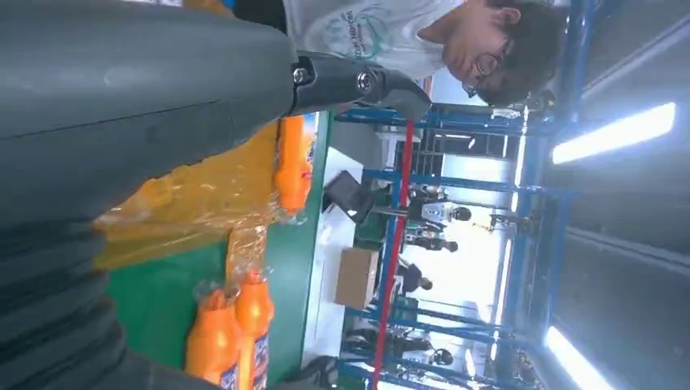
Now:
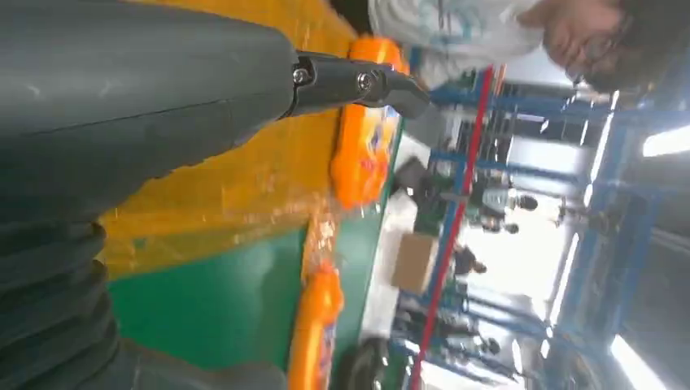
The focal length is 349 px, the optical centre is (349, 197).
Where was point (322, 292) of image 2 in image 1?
[249, 302]
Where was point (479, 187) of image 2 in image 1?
[418, 202]
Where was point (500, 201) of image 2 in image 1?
[437, 215]
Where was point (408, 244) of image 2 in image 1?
[348, 258]
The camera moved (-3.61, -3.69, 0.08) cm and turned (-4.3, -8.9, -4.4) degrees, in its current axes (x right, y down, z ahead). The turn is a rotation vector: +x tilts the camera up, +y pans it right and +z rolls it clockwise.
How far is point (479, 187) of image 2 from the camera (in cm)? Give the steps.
Match in image 1: (418, 202)
Lens distortion: small
With the camera's turn undone = (418, 202) rotated by (4.3, 8.9, 4.4) degrees = (477, 183)
Parallax in y = 183 - 187 = -4 px, too small to triangulate
Depth by eye: about 360.4 cm
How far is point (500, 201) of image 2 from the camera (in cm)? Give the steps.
Match in image 1: (437, 215)
Lens distortion: small
With the camera's turn undone = (437, 215) rotated by (4.3, 8.9, 4.4) degrees = (497, 198)
Parallax in x = 497 - 500 = -3 px, too small to triangulate
Depth by eye: about 353.5 cm
